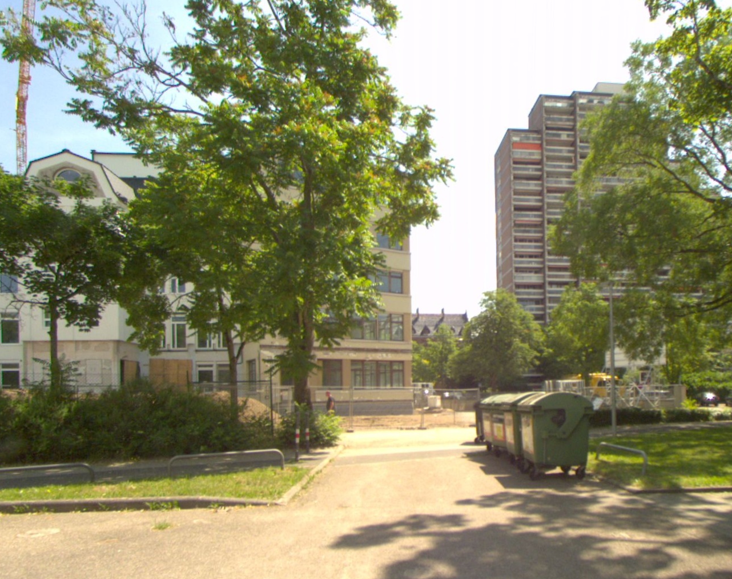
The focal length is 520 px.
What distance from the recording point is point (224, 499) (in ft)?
24.3

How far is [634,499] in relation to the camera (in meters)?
6.45

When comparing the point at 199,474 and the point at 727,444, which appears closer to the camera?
the point at 199,474

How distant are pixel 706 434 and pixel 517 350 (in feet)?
124

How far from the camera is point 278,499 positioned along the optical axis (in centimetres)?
741

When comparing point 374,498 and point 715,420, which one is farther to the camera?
point 715,420

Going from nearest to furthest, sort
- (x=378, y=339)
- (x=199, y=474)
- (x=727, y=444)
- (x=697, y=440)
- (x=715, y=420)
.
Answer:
(x=199, y=474) → (x=727, y=444) → (x=697, y=440) → (x=715, y=420) → (x=378, y=339)

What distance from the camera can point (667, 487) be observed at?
265 inches

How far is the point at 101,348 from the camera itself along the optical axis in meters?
43.7

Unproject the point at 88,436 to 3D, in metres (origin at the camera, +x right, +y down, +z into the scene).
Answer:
(-6.33, 3.50, 12.73)

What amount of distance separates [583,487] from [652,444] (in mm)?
6117

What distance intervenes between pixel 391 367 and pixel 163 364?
63.4ft

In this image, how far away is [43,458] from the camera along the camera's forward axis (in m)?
12.0

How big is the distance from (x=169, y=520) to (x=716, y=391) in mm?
61453

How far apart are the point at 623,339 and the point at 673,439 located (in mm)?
7180

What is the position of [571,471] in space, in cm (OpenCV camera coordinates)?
(334, 287, 762)

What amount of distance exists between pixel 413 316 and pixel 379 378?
21.4 ft

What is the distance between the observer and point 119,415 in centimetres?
1285

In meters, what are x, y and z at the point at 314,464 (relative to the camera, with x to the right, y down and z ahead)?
(-1.11, 3.99, 11.64)

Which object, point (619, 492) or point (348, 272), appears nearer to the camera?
point (619, 492)

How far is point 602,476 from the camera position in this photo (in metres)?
7.95

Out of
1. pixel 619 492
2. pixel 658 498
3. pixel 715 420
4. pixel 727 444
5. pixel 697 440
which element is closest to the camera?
pixel 658 498

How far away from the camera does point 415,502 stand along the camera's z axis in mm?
7126
